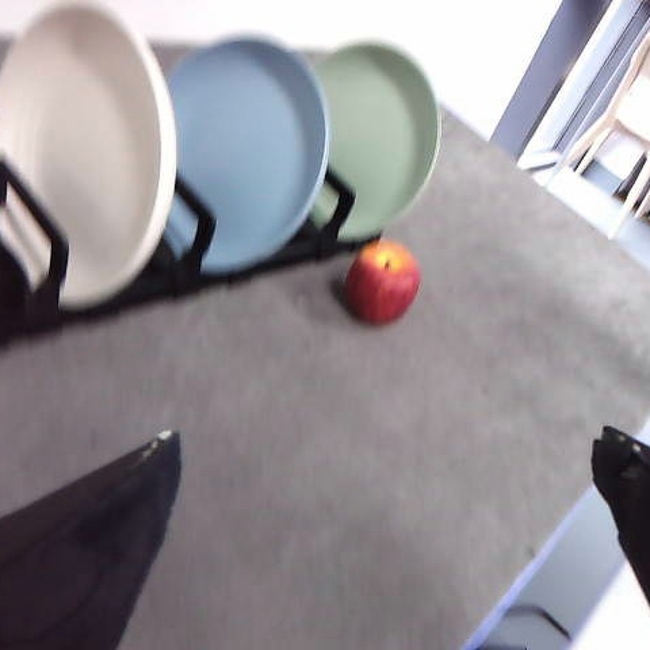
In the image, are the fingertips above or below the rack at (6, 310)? The fingertips appear below the rack at (6, 310) in the image.
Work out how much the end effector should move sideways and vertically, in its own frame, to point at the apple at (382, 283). Shift 7 millimeters to the left and 89 millimeters down.
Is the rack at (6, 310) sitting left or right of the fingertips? Left for the rack at (6, 310).
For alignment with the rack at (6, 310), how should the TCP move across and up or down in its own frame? The sideways and vertical offset from the gripper's axis to the rack at (6, 310) is 262 millimeters to the left and 66 millimeters down.
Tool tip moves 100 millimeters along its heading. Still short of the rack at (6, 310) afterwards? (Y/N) Y
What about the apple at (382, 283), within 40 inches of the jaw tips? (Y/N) Y
